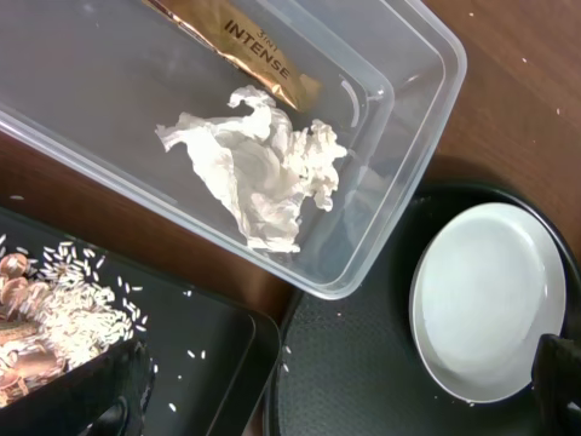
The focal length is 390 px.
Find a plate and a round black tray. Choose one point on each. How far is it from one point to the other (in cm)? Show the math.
Plate: at (488, 284), depth ~ 38.9 cm
Round black tray: at (354, 386), depth ~ 33.1 cm
Difference in the image plane ~ 15.5 cm
Depth difference = 38.9 - 33.1 = 5.8 cm
Distance = sqrt(difference in the image plane**2 + depth difference**2) = sqrt(15.5**2 + 5.8**2) = 16.5 cm
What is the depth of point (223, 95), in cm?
28.7
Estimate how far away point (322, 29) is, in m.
0.314
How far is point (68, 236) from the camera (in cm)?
24.5
